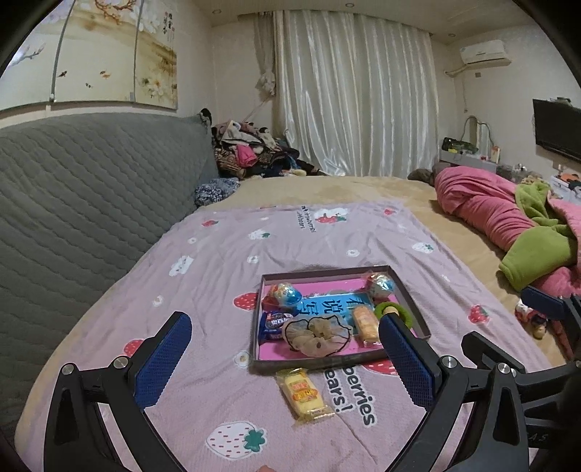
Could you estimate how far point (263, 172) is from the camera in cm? Approximately 180.9 cm.
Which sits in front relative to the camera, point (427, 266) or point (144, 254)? Point (427, 266).
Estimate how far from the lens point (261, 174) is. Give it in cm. Approximately 180.6 cm.
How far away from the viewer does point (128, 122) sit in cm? Approximately 67.7 cm.
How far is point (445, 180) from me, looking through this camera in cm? Approximately 80.5 cm.
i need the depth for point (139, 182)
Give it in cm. Approximately 73.9 cm.
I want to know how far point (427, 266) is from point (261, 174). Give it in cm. Approximately 157.5 cm.
